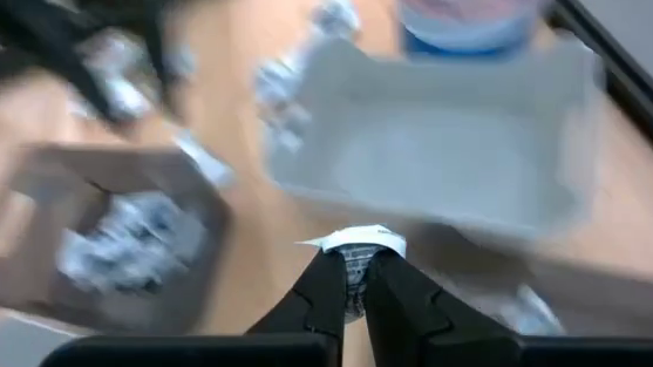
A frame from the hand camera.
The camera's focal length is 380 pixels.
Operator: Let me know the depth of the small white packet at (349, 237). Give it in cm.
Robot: The camera is 10.1 cm from the small white packet at (349, 237).
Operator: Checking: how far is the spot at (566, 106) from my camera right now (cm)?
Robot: Its depth is about 27.7 cm.
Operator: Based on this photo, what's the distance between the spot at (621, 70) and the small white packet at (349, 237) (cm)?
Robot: 31.6 cm or so.
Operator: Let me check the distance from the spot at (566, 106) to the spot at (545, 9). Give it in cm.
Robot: approx 12.1 cm
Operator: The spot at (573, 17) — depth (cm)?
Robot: It's roughly 33.3 cm from the lens.
